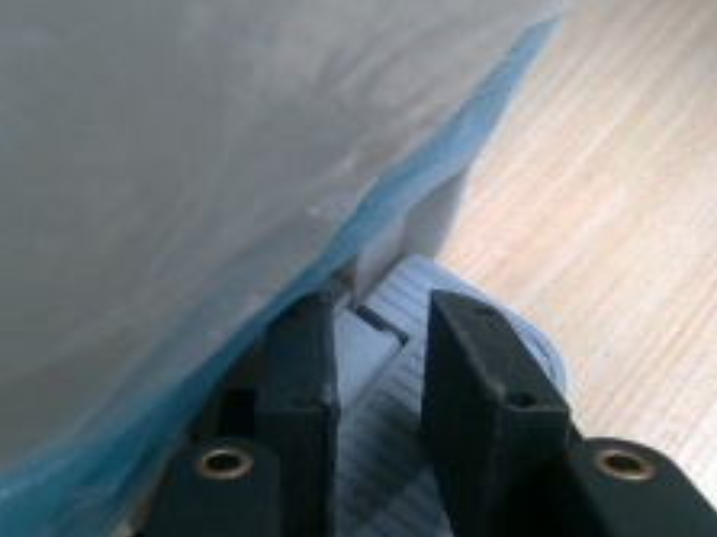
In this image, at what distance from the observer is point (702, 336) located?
142 mm

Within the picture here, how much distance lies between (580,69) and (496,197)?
0.059 metres

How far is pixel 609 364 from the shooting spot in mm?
136

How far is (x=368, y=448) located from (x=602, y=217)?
88 mm

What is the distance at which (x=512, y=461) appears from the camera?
6.7 centimetres

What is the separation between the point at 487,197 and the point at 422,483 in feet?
0.265

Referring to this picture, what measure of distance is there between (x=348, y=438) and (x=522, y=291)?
5.9cm

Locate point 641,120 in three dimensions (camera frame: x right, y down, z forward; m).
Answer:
(0.072, -0.038, 0.186)

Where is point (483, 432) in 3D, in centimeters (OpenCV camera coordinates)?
(1.2, 1.6, 6.9)

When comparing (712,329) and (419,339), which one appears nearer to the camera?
(419,339)

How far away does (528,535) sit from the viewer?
0.227ft

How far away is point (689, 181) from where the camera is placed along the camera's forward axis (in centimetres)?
17.2

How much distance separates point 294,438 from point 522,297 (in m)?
0.086

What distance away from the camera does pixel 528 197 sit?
0.543 ft

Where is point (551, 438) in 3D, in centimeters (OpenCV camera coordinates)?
(1.8, 1.6, 6.5)

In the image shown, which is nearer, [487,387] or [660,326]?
[487,387]

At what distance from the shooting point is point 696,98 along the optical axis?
0.192 m

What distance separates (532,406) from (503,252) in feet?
0.301

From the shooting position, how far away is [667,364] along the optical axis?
137 mm

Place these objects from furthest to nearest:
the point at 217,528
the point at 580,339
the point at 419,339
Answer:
1. the point at 580,339
2. the point at 419,339
3. the point at 217,528

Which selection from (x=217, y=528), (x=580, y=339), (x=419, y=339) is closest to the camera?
(x=217, y=528)

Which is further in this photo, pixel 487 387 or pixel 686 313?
pixel 686 313

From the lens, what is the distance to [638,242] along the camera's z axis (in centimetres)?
15.8
